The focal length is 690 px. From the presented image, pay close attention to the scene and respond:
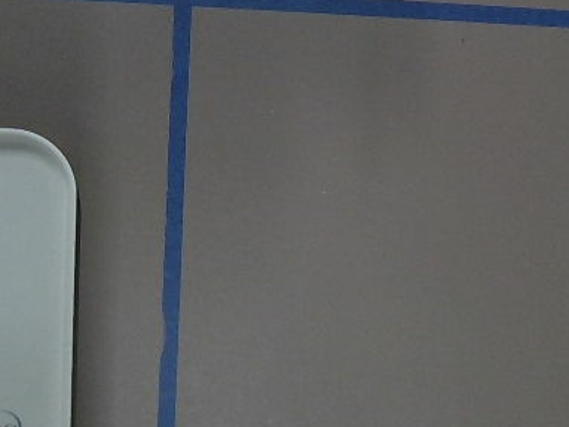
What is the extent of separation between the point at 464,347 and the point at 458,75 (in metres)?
0.16

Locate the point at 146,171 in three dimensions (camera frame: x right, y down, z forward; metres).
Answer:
(-0.079, -0.024, 0.391)

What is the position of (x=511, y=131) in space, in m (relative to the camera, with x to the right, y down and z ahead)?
(0.135, -0.048, 0.411)

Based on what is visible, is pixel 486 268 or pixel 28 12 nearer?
pixel 28 12

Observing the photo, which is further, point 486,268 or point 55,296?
point 486,268

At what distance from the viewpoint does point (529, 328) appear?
1.369 feet

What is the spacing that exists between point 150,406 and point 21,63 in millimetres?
210

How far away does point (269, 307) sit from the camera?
1.318 ft

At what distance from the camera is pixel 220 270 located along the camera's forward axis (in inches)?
15.66

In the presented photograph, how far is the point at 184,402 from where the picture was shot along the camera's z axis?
39.8cm

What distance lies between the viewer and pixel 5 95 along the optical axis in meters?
0.38

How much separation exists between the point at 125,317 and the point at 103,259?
0.04 m

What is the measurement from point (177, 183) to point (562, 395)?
0.26 metres

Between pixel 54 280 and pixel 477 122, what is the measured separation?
263mm

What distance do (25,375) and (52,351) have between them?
0.067ft

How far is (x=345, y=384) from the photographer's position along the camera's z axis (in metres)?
0.41

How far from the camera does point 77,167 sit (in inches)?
15.26

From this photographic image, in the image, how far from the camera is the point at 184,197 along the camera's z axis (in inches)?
15.51

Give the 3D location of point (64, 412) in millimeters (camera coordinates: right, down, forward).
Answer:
(-126, 114, 389)

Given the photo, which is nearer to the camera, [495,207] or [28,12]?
[28,12]

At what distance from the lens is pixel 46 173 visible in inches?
15.08
